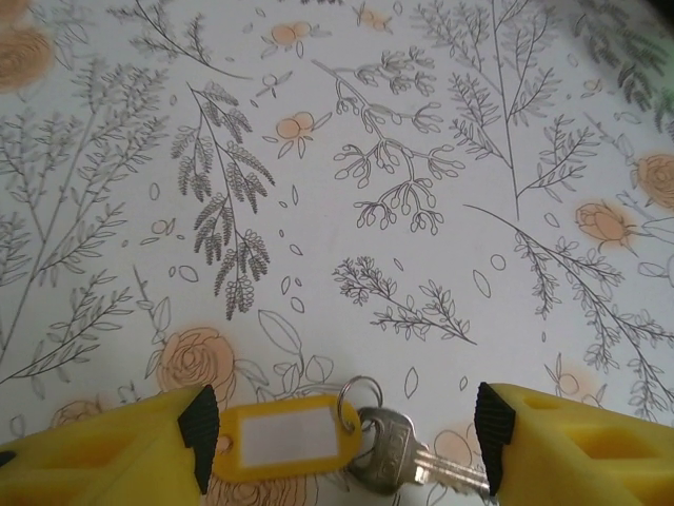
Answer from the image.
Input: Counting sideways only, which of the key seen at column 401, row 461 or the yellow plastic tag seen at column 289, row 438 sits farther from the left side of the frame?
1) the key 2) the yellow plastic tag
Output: 1) the key
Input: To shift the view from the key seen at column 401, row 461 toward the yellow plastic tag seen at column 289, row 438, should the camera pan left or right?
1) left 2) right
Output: 1) left
